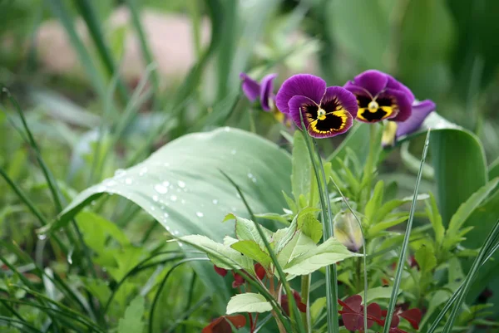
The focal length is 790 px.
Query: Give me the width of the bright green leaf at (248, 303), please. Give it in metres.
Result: 0.010 metres
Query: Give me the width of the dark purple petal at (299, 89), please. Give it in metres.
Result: 0.023 metres
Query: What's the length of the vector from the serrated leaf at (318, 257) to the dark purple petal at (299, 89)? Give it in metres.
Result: 0.094 metres
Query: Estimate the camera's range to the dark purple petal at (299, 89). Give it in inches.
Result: 16.9 inches
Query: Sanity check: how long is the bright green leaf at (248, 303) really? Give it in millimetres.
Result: 22 millimetres
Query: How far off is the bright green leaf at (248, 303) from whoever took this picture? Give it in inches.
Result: 15.9 inches
